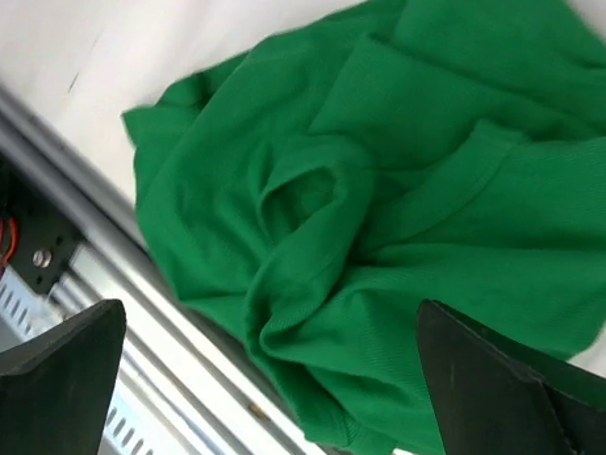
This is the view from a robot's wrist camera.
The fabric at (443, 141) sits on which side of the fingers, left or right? Right.
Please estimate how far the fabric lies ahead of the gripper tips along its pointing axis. Roughly 139 mm.
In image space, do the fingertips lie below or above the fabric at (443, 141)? Below.
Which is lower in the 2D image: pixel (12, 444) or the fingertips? Pixel (12, 444).
